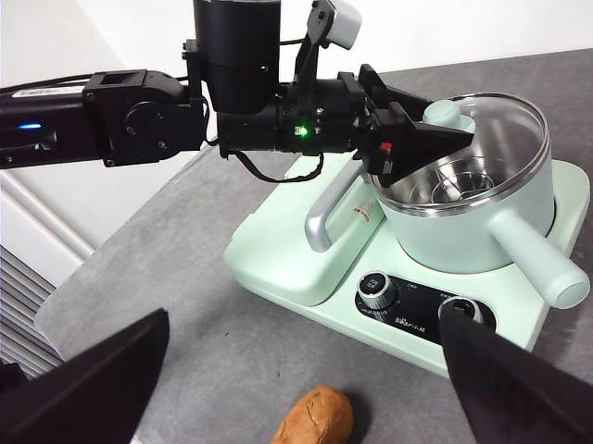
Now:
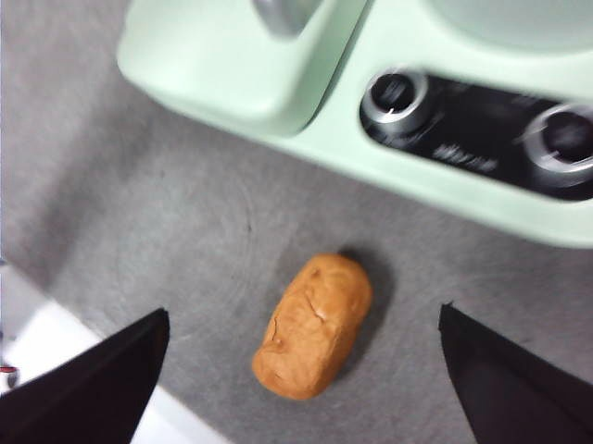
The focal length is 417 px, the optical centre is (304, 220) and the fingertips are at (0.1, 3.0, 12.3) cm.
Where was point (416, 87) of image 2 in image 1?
[384, 281]
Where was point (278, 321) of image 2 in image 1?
[286, 422]
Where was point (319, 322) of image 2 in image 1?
[312, 425]
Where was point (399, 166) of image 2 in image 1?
[375, 327]
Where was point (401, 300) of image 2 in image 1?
[374, 430]
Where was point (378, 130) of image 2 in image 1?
[364, 306]
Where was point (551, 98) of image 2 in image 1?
[452, 293]
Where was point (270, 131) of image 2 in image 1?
[302, 303]
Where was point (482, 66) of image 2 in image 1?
[420, 275]
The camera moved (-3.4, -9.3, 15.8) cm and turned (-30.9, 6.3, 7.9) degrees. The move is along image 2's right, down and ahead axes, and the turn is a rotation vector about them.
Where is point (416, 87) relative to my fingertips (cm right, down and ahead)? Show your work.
Match in image 1: (384, 281)
Lens distortion: small
Without the rotation = (384, 281) rotated by (30.9, -6.3, -7.9) degrees = (332, 38)
Disparity in x = 332 − 416 = -84 px
Pixels from centre = 332 − 304 = 28 px
Depth = (focal length × move right − pixels from centre × move ahead) / disparity = (417 × (-3.4) − 28 × 15.8) / (-84) = (-1417.8 − 442.4) / (-84) = -1860.2 / (-84) = 22.1 cm
Right of the camera = (x − centre x) × depth / focal length = (416 − 304) × 22.1 / 417 = 5.9 cm
Down from the camera = (y − centre y) × depth / focal length = (87 − 220) × 22.1 / 417 = -7.0 cm
Offset = (right, down, depth) − fingertips = (5.9, -7.0, 22.1) − (0.1, 3.0, 12.3) = (5.8, -10.0, 9.8) cm
Would closing now pinch that exact spot? no
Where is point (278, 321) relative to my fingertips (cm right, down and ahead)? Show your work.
Match in image 1: (286, 422)
Lens distortion: small
Without the rotation = (286, 422) rotated by (30.9, -6.3, -7.9) degrees = (253, 188)
Disparity in y = 188 − 321 = -133 px
Pixels from centre = 188 − 220 = -32 px
Depth = (focal length × move down − pixels from centre × move ahead) / disparity = (417 × (-9.3) − (-32) × 15.8) / (-133) = (-3878.1 − (-505.6)) / (-133) = -3372.5 / (-133) = 25.4 cm
Right of the camera = (x − centre x) × depth / focal length = (278 − 304) × 25.4 / 417 = -1.6 cm
Down from the camera = (y − centre y) × depth / focal length = (321 − 220) × 25.4 / 417 = 6.2 cm
Offset = (right, down, depth) − fingertips = (-1.6, 6.2, 25.4) − (0.1, 3.0, 12.3) = (-1.7, 3.2, 13.1) cm
Would closing now pinch that exact spot? no
